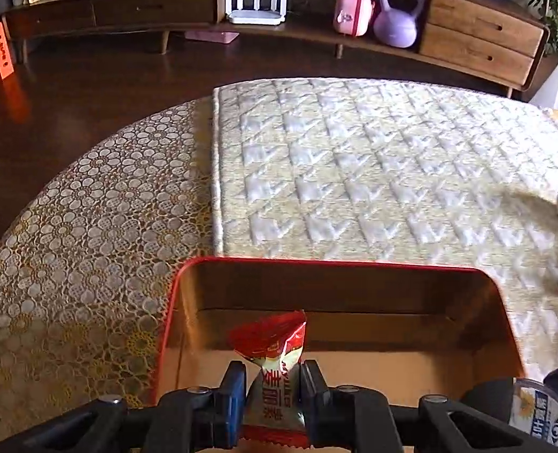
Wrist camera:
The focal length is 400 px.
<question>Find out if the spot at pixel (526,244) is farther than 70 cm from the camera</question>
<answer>No</answer>
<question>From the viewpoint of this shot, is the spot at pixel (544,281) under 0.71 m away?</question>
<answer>Yes</answer>
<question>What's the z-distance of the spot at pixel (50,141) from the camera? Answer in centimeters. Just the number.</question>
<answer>122.5</answer>
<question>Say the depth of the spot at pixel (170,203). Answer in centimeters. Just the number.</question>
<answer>32.6</answer>
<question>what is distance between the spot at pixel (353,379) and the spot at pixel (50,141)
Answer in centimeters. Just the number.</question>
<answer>137.0</answer>
